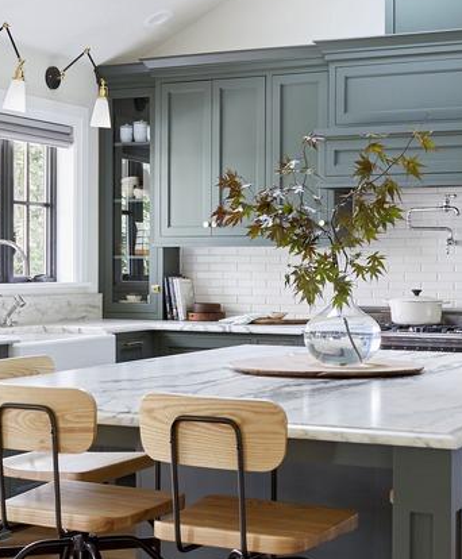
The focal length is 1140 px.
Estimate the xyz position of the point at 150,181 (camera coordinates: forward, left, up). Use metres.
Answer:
(7.28, 0.51, 0.62)

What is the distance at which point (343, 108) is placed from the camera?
6.41 m

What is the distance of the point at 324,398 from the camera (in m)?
3.05

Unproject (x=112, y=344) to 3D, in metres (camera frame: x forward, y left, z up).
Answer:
(6.33, 0.66, -0.36)

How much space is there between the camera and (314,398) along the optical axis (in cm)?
304

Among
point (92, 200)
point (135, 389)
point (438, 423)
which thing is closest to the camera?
point (438, 423)

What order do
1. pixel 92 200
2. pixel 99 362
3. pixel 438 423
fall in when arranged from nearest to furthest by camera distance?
pixel 438 423, pixel 99 362, pixel 92 200

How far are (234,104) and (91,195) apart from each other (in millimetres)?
1100

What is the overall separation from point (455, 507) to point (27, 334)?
380cm

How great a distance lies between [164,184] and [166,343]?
101 cm

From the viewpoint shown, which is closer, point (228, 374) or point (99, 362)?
point (228, 374)

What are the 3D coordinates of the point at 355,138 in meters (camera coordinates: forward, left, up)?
(6.34, -0.69, 0.77)

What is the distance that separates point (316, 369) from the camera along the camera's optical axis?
3612 millimetres

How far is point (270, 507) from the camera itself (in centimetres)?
304

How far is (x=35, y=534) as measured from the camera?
5.33 meters

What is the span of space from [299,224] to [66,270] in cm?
383

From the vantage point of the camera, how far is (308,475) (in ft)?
12.0

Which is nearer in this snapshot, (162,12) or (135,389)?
(135,389)

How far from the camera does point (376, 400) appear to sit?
3.02 m

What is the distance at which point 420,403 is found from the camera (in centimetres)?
294

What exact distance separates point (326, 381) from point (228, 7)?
429cm

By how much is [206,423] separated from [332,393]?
0.64m

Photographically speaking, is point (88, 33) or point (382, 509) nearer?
point (382, 509)
